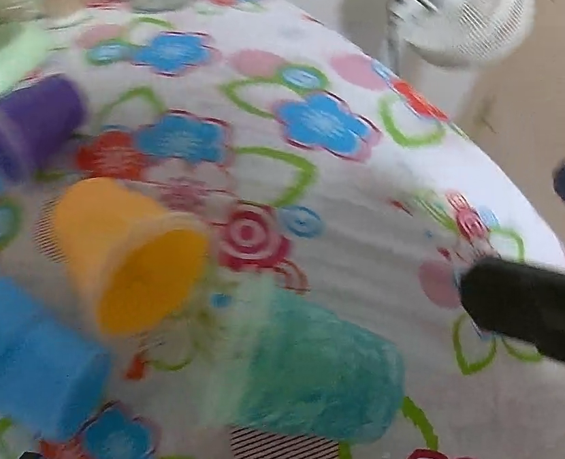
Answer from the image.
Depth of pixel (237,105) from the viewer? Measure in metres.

0.337

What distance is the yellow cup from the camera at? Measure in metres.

0.178

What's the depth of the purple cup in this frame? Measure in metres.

0.244

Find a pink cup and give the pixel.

Not visible

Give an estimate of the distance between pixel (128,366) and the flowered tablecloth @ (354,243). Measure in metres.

0.157

